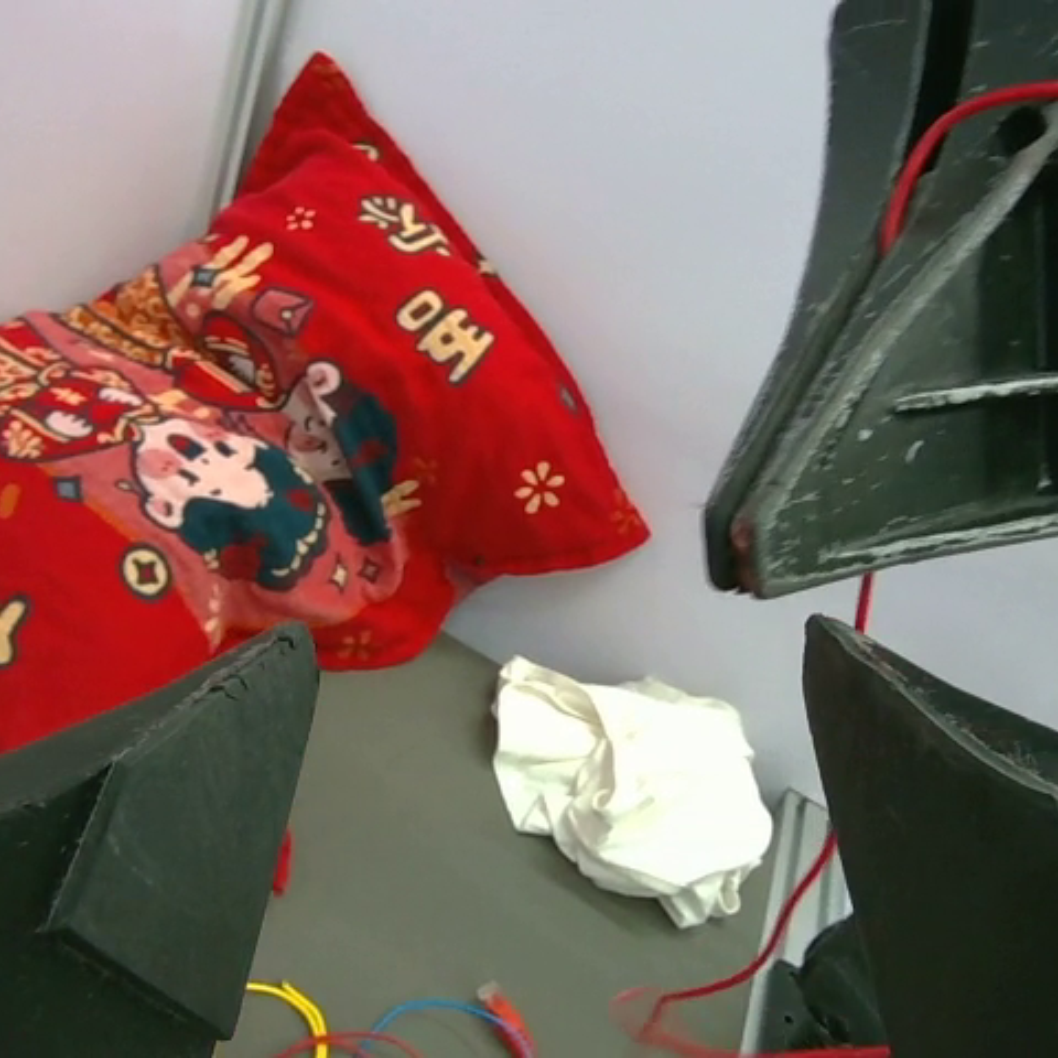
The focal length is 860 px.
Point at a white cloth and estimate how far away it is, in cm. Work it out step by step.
Location: (633, 772)
Endpoints: (494, 710), (768, 847)
Apparent size = sqrt((768 - 494)^2 + (847 - 710)^2) = 306 px
Physical size ≈ 23.8 cm
Depth = focal length * physical size / apparent size = 860 * 23.8 / 306 = 66.9 cm
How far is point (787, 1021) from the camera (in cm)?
53.7
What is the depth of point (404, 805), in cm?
61.3
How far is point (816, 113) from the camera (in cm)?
65.1
